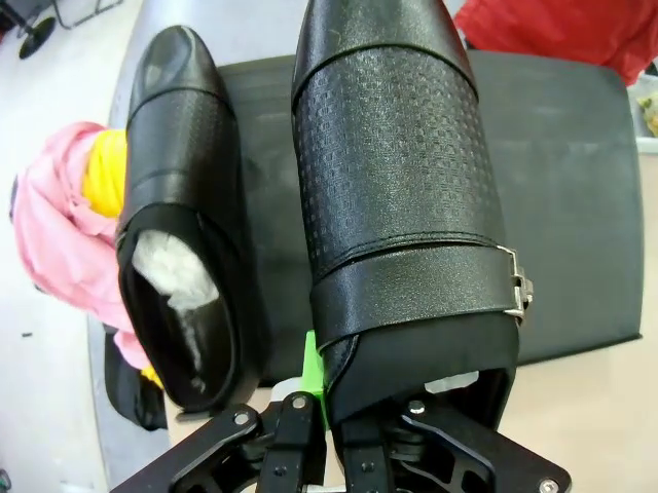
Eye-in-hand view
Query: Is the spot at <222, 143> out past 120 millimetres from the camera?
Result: Yes
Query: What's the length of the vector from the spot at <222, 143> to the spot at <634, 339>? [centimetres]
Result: 39.1 centimetres
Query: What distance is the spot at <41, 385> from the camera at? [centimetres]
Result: 126.2 centimetres
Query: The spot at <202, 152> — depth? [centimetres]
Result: 21.0 centimetres
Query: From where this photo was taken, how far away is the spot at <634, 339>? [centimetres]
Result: 26.1 centimetres
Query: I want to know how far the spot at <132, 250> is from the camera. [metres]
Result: 0.188 metres
